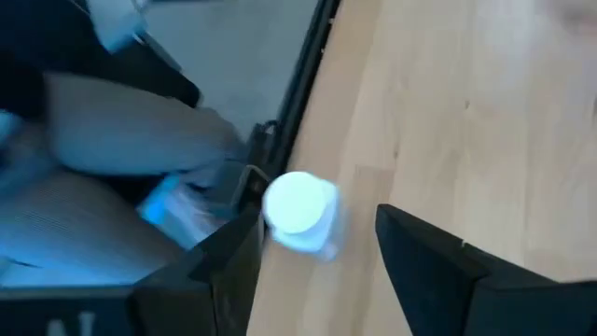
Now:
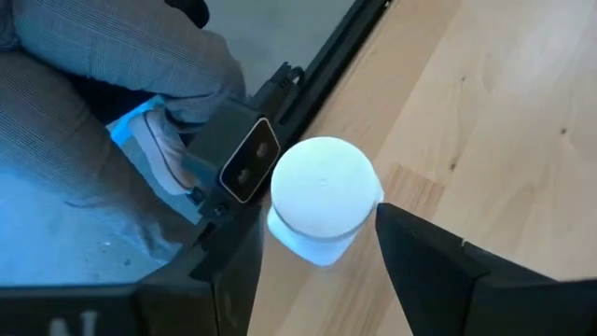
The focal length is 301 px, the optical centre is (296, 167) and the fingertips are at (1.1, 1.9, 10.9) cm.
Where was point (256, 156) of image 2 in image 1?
[255, 191]
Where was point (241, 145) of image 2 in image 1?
[242, 187]
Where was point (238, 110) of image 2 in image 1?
[233, 166]
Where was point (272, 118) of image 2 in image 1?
[259, 163]
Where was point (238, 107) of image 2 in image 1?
[233, 164]
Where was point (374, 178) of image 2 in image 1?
[330, 187]
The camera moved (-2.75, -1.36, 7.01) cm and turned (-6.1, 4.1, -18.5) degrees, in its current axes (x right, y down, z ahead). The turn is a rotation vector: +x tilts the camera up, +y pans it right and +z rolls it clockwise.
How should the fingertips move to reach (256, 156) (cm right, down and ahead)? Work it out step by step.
Same point in image 1: (255, 191)
Lens distortion: small
Corrected for the turn = (255, 191) rotated by (6.1, -4.1, 18.5) degrees = (233, 142)
Disparity in x = 233 − 256 = -23 px
Pixels from centre = 233 − 296 = -63 px
Depth = (focal length × move right − pixels from centre × move ahead) / disparity = (301 × (-2.75) − (-63) × 7.01) / (-23) = (-827.75 − (-441.63)) / (-23) = -386.12 / (-23) = 16.8 cm
Right of the camera = (x − centre x) × depth / focal length = (256 − 296) × 16.8 / 301 = -2.2 cm
Down from the camera = (y − centre y) × depth / focal length = (156 − 167) × 16.8 / 301 = -0.6 cm
Offset = (right, down, depth) − fingertips = (-2.2, -0.6, 16.8) − (1.1, 1.9, 10.9) = (-3.3, -2.5, 5.9) cm
If I closed now, would that point be between the fingertips? no
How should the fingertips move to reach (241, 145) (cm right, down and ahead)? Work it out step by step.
Same point in image 1: (242, 187)
Lens distortion: small
Corrected for the turn = (242, 187) rotated by (6.1, -4.1, 18.5) degrees = (221, 134)
Disparity in x = 221 − 241 = -20 px
Pixels from centre = 221 − 296 = -75 px
Depth = (focal length × move right − pixels from centre × move ahead) / disparity = (301 × (-2.75) − (-75) × 7.01) / (-20) = (-827.75 − (-525.75)) / (-20) = -302 / (-20) = 15.1 cm
Right of the camera = (x − centre x) × depth / focal length = (241 − 296) × 15.1 / 301 = -2.8 cm
Down from the camera = (y − centre y) × depth / focal length = (145 − 167) × 15.1 / 301 = -1.1 cm
Offset = (right, down, depth) − fingertips = (-2.8, -1.1, 15.1) − (1.1, 1.9, 10.9) = (-3.9, -3.0, 4.2) cm
If I closed now, would that point be between the fingertips? no
